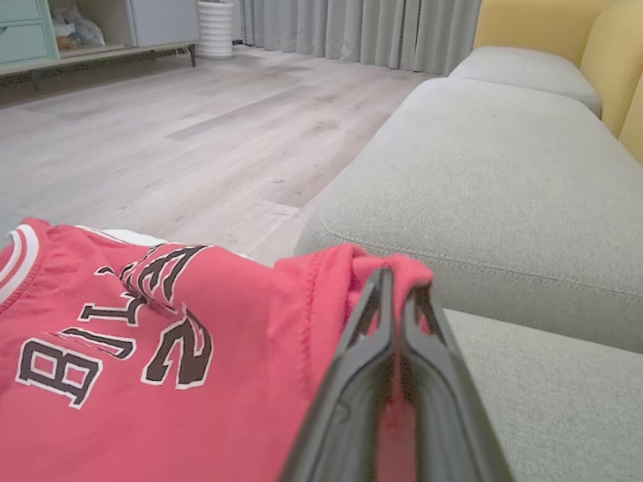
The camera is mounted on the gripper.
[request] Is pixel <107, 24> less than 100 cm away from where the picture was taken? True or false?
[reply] false
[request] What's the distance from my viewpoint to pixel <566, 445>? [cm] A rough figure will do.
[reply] It's 23 cm away.
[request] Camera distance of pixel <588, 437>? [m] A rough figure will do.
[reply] Roughly 0.23 m from the viewpoint.
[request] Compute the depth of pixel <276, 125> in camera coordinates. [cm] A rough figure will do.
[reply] I'd say 197 cm.
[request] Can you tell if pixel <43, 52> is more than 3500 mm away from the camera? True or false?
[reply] false
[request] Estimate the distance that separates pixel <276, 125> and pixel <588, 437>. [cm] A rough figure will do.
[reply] Roughly 188 cm in a straight line.
